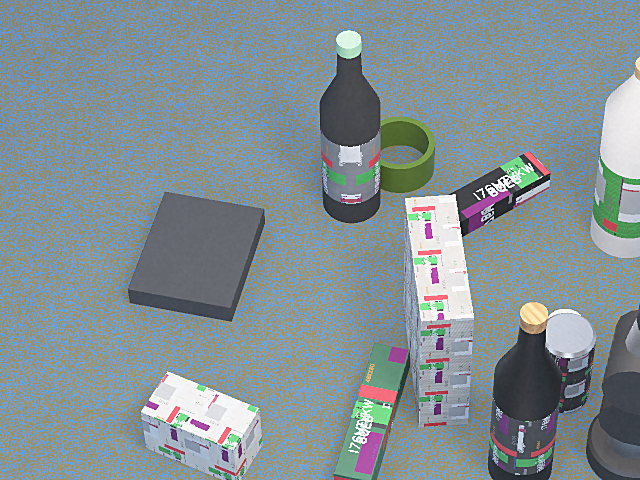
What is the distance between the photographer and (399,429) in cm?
249.1

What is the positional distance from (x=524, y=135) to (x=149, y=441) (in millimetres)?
689

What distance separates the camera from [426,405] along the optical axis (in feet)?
8.052

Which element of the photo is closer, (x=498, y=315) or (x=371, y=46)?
(x=498, y=315)

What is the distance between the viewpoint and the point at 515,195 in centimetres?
268.2

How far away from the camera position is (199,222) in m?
2.662

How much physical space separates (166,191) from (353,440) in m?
0.489

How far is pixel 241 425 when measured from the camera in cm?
240.5

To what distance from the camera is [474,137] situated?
2.783m

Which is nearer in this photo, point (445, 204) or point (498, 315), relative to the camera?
point (445, 204)

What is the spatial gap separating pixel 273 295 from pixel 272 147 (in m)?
0.250

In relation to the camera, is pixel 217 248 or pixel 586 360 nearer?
pixel 586 360

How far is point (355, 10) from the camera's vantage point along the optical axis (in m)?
2.940

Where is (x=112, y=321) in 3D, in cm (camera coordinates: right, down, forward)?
(-26.1, 10.2, 260.3)

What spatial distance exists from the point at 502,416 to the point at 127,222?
0.632m

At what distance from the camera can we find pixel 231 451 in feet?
7.839

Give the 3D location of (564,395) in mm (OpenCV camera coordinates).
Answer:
(291, 185, 2465)
